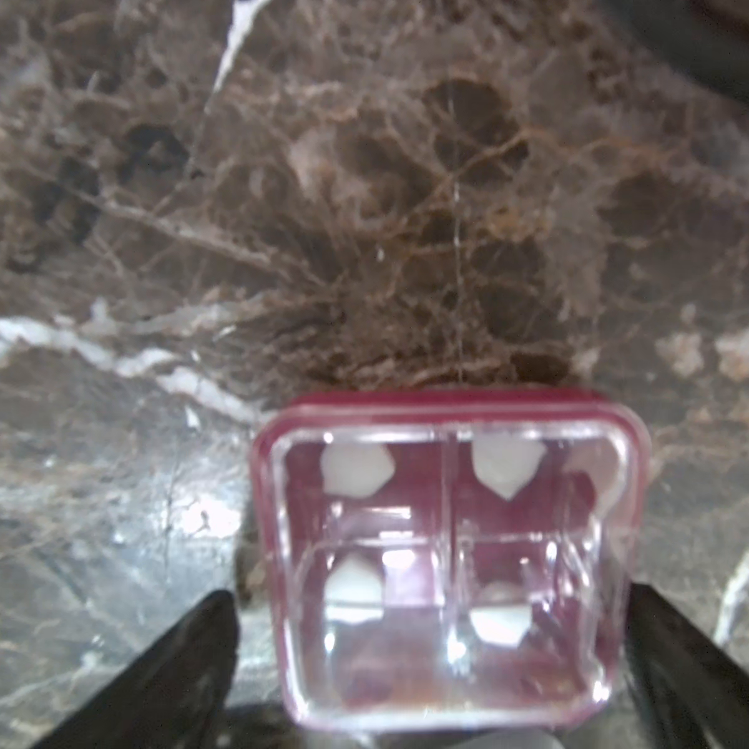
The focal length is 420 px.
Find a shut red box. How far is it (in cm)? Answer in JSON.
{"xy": [448, 518], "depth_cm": 8.9}
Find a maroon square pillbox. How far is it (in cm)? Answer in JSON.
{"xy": [448, 564], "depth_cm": 9.2}
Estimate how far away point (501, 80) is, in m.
0.07
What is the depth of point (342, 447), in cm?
7.9
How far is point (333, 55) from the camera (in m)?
0.07
